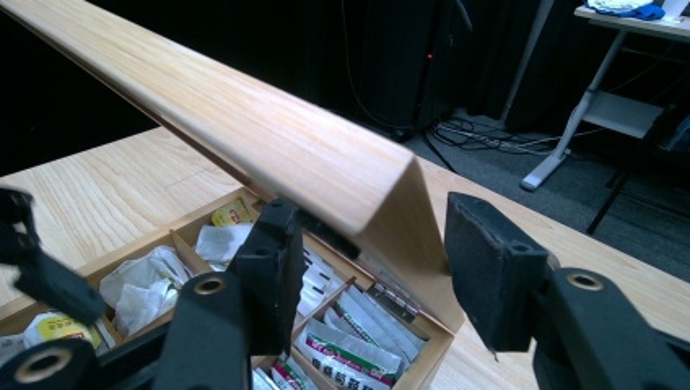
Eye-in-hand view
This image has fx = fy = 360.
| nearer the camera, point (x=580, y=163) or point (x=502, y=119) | point (x=580, y=163) |
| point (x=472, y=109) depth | 93.0 in |
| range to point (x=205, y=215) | 12.0 in |
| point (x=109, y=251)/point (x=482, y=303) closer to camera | point (x=482, y=303) |
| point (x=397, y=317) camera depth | 9.6 in |
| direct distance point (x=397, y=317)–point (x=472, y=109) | 93.1 in |
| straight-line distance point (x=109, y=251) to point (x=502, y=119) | 94.3 in |
